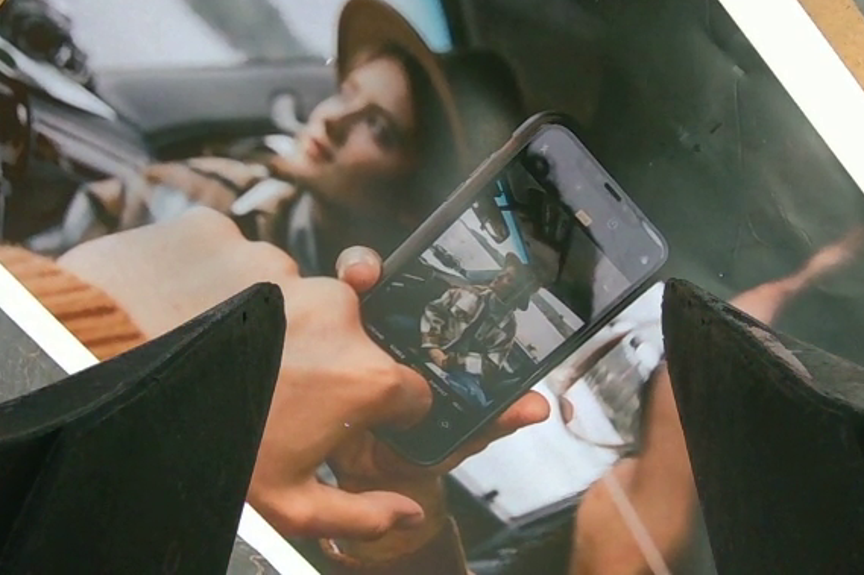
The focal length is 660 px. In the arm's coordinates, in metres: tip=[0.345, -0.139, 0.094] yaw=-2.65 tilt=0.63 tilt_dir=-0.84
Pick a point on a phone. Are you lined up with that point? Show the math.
Phone: at (536, 252)
Spot straight below the gripper: (511, 204)
Gap right in the image ~ 0.009 m
Gap up in the image ~ -0.016 m
Image right, in the arm's axes = (cos(yaw), sin(yaw)) = (cos(-2.65), sin(-2.65)) = (-0.882, -0.472)
Image up, in the arm's axes = (-sin(yaw), cos(yaw)) = (0.472, -0.882)
Move = gap right * image right + gap up * image up = 0.009 * (-0.882, -0.472) + (-0.016) * (0.472, -0.882) = (-0.015, 0.010) m
New position = tip + move = (0.345, -0.139) + (-0.015, 0.010) = (0.330, -0.129) m
Distance to move = sqrt((-0.015)**2 + 0.010**2) = 0.018 m
Lined up (within 0.02 m)? 0.018 < 0.02, so yes
